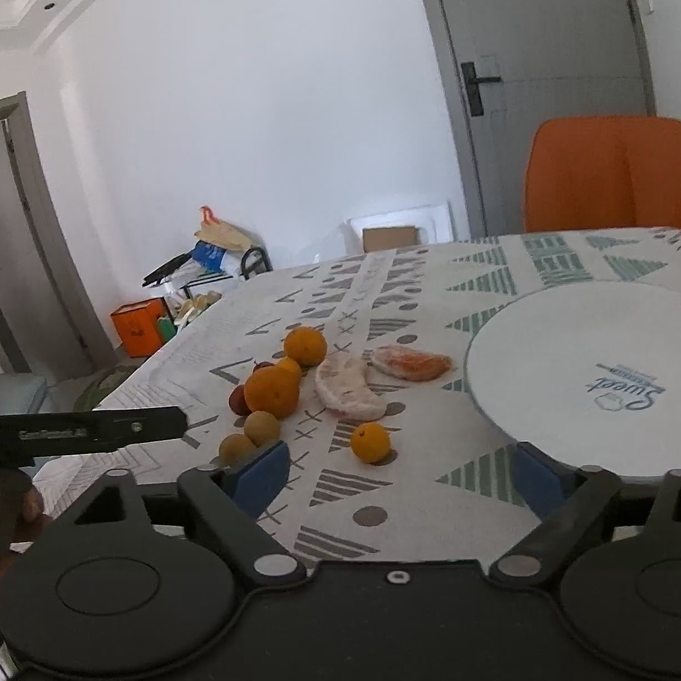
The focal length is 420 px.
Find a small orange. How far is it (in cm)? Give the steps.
Pixel: (370, 442)
Endpoints: (364, 423), (377, 464)
Apparent size = sqrt((377 - 364)^2 + (464 - 423)^2) = 43 px
Real size: about 2.7 cm
Distance = focal length * real size / apparent size = 420 * 2.7 / 43 = 26.4 cm
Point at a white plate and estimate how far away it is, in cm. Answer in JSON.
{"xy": [620, 369], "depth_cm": 27.0}
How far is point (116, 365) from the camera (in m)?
2.383
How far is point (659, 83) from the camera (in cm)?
117.4
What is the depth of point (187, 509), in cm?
7.6
